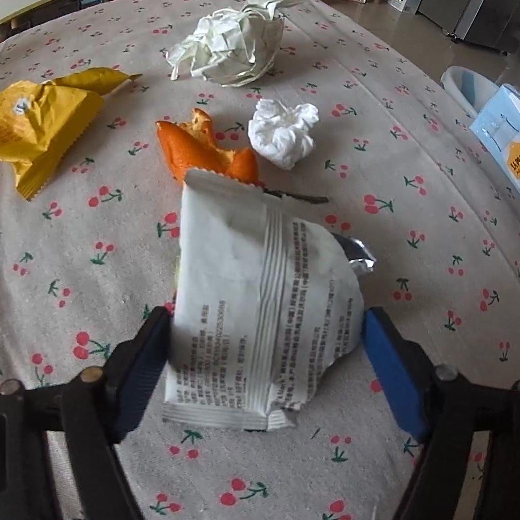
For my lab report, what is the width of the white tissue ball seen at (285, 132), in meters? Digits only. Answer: 0.034
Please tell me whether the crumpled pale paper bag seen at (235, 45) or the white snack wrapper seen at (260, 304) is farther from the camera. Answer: crumpled pale paper bag
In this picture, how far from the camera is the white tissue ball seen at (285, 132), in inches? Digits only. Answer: 6.0
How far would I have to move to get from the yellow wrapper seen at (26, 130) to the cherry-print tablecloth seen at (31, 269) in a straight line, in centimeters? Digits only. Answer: 9.0
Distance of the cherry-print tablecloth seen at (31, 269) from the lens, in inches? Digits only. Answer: 4.6
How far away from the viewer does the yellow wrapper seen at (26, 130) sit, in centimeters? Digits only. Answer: 13.8
